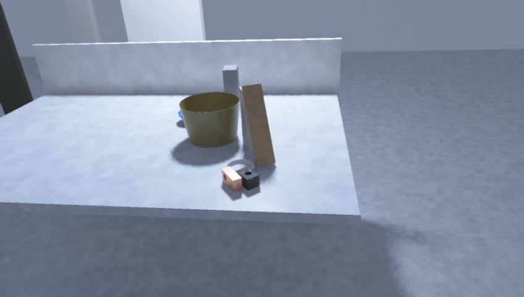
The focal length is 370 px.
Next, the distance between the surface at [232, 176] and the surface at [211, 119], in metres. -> Around 0.27 m
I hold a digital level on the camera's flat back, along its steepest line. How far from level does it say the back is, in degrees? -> Around 63 degrees
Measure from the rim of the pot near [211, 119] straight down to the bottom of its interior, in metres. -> Around 0.13 m
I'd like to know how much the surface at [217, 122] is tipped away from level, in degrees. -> Around 83 degrees
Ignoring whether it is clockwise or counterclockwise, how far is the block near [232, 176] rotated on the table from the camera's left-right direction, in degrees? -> Around 60 degrees
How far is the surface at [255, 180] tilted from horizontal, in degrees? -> Around 89 degrees
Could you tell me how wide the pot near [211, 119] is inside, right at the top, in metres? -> Around 0.21 m
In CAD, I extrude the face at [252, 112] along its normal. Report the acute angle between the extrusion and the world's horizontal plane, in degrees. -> Around 30 degrees
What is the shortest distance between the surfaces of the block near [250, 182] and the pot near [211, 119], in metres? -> Around 0.22 m
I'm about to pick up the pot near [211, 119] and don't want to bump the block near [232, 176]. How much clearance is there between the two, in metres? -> Around 0.21 m
